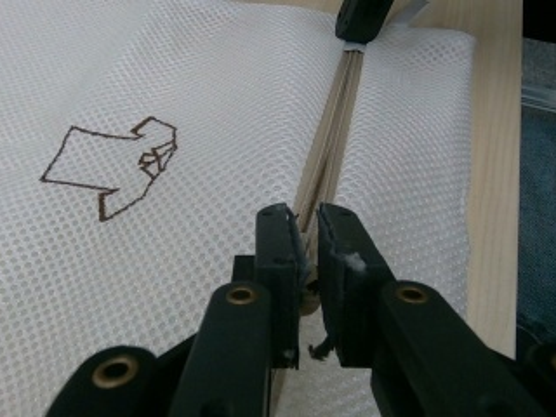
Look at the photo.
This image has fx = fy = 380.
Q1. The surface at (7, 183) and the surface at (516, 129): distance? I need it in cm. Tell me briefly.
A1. 27.0 centimeters or so.

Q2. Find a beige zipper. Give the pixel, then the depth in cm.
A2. (330, 138), 19.7 centimeters

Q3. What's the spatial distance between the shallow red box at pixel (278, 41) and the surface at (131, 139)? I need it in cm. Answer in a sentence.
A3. I don't see the shallow red box anywhere in the frame.

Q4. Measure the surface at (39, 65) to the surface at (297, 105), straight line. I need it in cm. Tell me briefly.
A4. Roughly 16.1 centimeters in a straight line.

